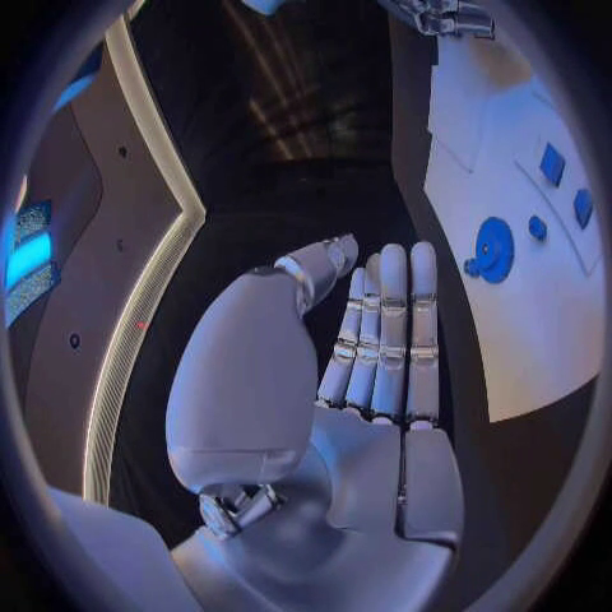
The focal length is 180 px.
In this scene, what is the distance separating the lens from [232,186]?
1.214 meters

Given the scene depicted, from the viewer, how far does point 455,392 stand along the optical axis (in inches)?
8.60

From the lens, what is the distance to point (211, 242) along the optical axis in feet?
3.674

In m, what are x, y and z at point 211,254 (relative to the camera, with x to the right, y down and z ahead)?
(-0.670, -0.289, 1.051)

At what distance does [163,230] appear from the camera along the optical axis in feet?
3.600

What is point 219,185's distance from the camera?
1239 millimetres

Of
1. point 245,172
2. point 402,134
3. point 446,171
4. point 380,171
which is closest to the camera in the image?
point 446,171

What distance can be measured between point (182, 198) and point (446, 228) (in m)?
1.839

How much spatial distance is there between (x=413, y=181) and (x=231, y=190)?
4.520 ft

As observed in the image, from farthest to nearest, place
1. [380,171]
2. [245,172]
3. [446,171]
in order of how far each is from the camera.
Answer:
[245,172] > [380,171] > [446,171]

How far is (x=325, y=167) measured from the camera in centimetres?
89.2

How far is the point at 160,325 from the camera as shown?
99.4 centimetres

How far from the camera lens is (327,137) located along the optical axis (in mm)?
756

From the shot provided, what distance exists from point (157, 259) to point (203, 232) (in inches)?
17.00

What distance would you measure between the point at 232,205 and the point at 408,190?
4.181 feet

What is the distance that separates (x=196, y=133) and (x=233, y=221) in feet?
2.198

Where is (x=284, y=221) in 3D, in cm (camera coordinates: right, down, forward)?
(-13.1, -37.4, 89.1)

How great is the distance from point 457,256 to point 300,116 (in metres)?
0.940

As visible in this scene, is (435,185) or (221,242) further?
(221,242)

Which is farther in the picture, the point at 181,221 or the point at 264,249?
the point at 181,221

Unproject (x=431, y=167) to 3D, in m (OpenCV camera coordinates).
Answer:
(0.246, -0.225, 0.252)

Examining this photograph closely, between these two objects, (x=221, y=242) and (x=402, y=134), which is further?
(x=221, y=242)

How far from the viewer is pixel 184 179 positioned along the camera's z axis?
4.000 feet
